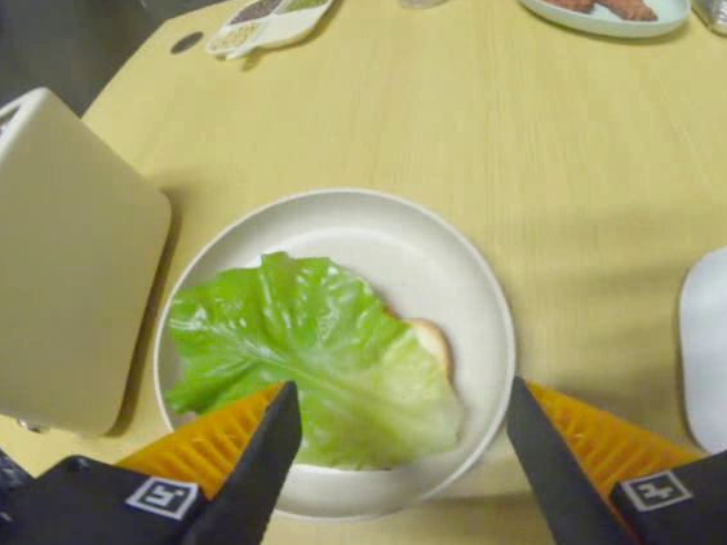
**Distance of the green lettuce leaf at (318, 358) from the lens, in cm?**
Roughly 22.5 cm from the viewpoint.

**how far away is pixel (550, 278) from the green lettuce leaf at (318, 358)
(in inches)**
They're about 5.6 in apart.

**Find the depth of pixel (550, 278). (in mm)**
The depth is 232 mm.

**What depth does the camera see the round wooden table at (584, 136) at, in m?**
The depth is 0.268 m.

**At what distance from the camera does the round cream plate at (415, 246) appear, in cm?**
Roughly 25.2 cm.

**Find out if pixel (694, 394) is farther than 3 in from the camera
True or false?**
true

